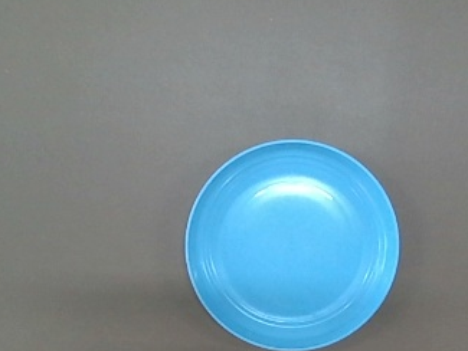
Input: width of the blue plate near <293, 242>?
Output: 19.5 cm
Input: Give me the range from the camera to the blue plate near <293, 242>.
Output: Maybe 53.3 cm.
